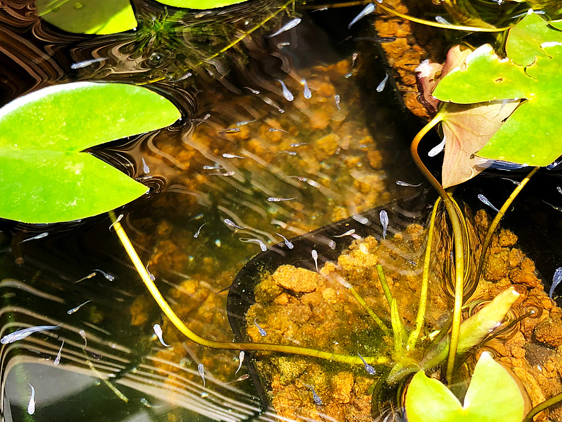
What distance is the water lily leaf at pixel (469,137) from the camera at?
21.9 cm
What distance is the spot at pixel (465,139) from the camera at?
21.9 cm
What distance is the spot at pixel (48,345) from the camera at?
22.5 cm
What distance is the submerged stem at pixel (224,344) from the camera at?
21.2 cm
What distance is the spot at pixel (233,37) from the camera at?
27.0 cm
